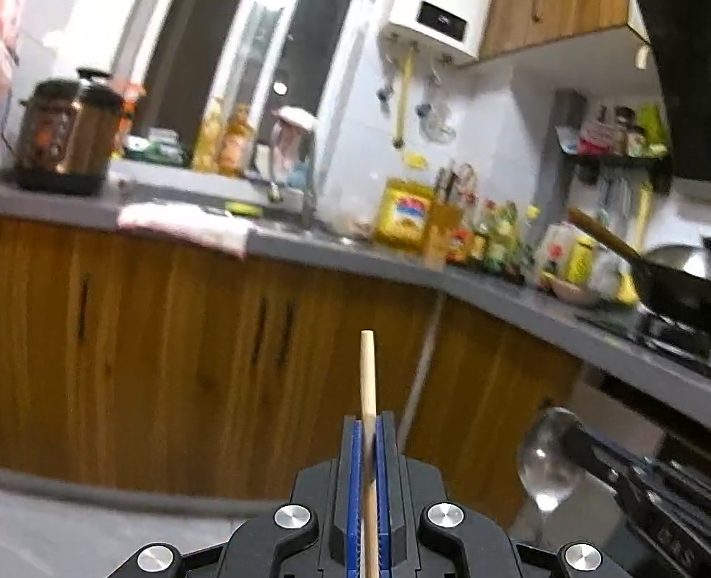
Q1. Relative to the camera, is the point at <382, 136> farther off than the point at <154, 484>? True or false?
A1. True.

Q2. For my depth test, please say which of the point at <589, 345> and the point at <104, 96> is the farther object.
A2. point at <104, 96>

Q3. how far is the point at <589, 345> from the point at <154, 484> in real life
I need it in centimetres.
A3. 103.3

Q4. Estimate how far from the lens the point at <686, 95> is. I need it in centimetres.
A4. 79.8

